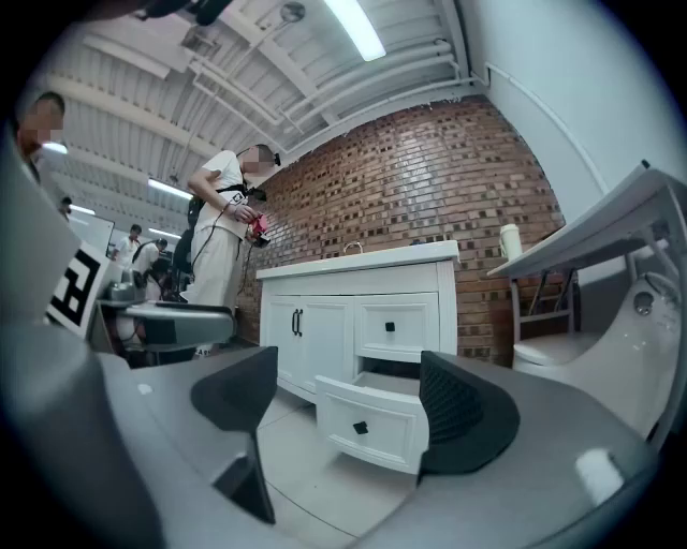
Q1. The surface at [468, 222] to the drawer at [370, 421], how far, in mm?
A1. roughly 1015 mm

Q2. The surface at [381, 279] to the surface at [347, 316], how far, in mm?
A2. roughly 189 mm

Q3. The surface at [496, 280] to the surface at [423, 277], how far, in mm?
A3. roughly 581 mm

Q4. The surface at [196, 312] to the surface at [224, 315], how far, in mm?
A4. roughly 24 mm

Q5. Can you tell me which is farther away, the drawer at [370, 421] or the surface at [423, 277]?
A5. The farther one is the surface at [423, 277].

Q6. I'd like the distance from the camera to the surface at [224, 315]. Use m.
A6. 0.119 m, roughly.

